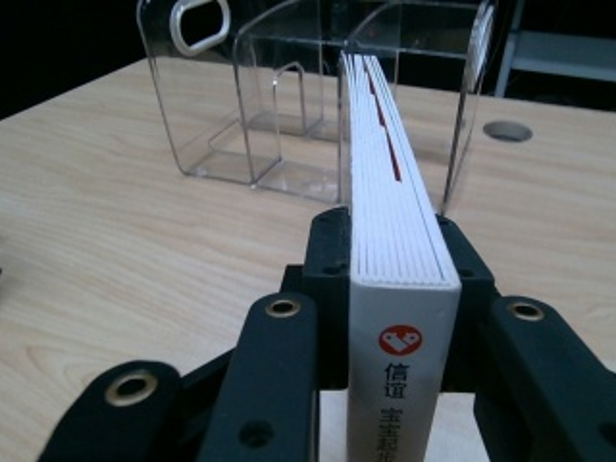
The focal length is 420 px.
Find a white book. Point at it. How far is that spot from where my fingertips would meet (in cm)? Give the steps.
Where the fingertips would meet: at (379, 255), depth ≈ 11.2 cm
White book: at (405, 280), depth ≈ 6.9 cm
Forward = object depth − fingertip depth = 6.9 − 11.2 = -4.3 cm
Right of the fingertips ≈ 0.1 cm
Down from the fingertips ≈ 0.2 cm
Distance = √(forward² + right² + down²) = √((-4.3)² + 0.1² + 0.2²) = 4.3 cm
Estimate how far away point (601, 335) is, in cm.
23.9
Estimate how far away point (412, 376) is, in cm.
7.8
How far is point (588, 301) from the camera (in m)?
0.259
